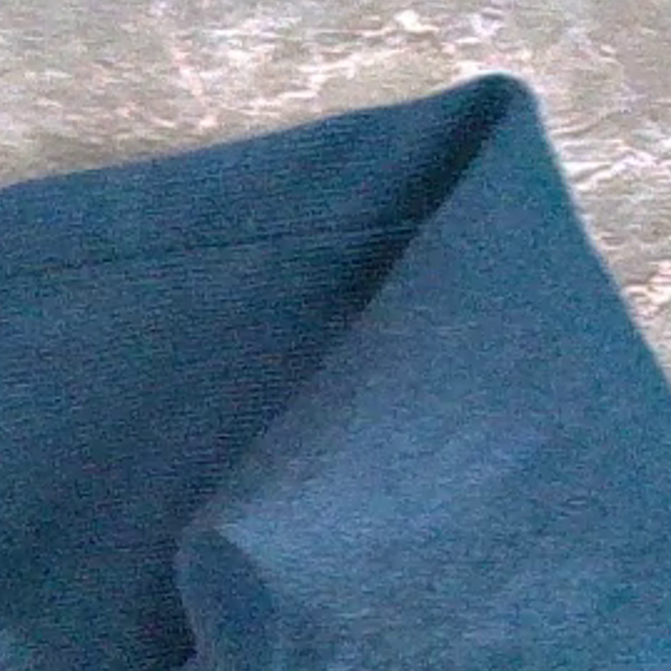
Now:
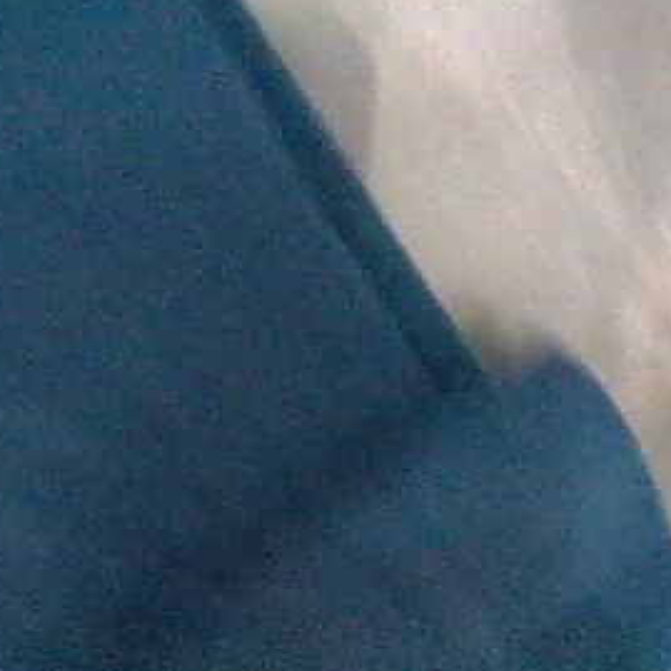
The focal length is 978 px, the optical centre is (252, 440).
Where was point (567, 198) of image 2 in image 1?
out of view
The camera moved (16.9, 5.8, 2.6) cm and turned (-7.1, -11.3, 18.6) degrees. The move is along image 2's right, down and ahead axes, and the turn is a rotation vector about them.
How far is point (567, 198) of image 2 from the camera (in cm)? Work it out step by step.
Match in image 1: out of view, so can't triangulate
Depth ≈ 9.5 cm
